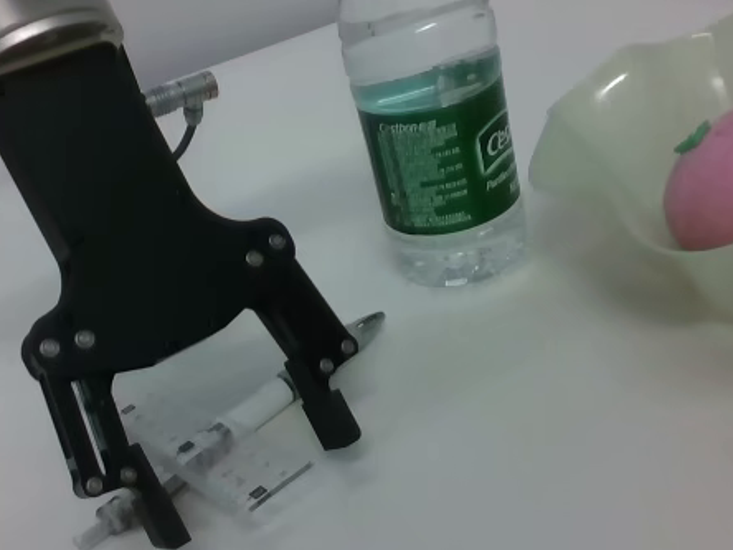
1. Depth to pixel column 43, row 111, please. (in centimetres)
27 cm
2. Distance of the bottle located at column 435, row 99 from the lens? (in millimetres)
383 mm
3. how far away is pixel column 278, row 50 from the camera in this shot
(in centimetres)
79 cm
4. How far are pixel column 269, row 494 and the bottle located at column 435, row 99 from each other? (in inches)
6 in
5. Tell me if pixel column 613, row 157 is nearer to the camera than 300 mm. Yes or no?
No
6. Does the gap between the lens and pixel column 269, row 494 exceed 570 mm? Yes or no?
No
